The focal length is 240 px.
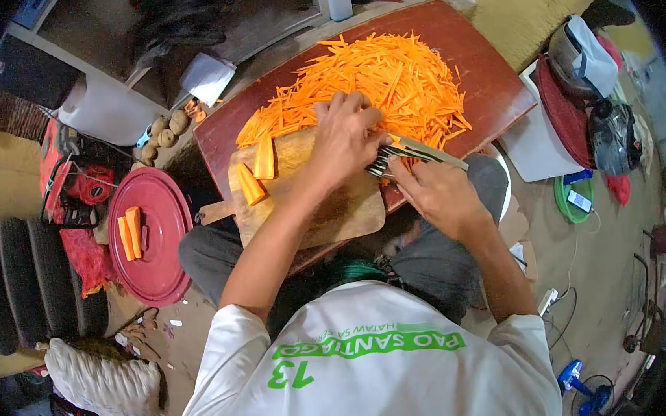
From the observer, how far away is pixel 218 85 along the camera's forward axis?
584 mm

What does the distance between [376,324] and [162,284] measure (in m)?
0.659

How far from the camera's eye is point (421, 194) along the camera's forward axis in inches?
11.66

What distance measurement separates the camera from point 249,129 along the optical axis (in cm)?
49.9

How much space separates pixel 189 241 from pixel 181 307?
75.9 cm

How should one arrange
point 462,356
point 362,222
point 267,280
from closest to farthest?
point 462,356 → point 267,280 → point 362,222

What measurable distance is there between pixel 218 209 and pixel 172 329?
97.8 centimetres

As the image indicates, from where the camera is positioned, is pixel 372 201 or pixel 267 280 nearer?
pixel 267 280

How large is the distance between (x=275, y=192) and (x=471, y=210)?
0.353 m

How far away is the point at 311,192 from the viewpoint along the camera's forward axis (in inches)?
12.42

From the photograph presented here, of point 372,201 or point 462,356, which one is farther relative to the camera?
point 372,201

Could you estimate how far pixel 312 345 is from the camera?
0.908 ft

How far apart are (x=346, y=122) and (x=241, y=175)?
271mm

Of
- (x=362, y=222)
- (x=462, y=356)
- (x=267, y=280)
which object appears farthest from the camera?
(x=362, y=222)

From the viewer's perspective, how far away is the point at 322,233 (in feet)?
1.487

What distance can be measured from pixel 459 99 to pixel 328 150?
381mm

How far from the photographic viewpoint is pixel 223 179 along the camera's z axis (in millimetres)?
512

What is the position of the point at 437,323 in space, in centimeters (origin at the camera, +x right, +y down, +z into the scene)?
(14.8, 16.1, 28.9)

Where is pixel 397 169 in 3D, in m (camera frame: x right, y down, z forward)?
(0.094, -0.055, 0.338)

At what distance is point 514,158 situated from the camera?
31.88 inches

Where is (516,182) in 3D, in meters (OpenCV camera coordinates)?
(0.806, -0.116, 0.827)

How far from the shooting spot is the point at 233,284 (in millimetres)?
312

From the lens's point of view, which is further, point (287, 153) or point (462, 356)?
point (287, 153)
